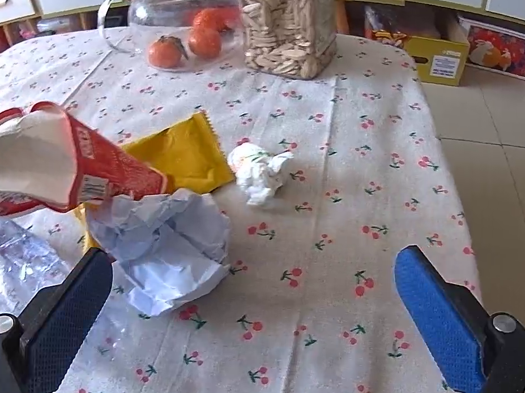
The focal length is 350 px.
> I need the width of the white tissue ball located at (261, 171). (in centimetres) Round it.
I'd put it at 4 centimetres.
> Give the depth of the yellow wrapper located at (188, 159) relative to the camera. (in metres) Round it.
Depth: 0.27 metres.
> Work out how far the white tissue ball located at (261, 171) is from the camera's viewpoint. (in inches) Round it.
The depth is 10 inches.
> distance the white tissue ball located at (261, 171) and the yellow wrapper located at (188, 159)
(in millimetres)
Close to 61 millimetres.
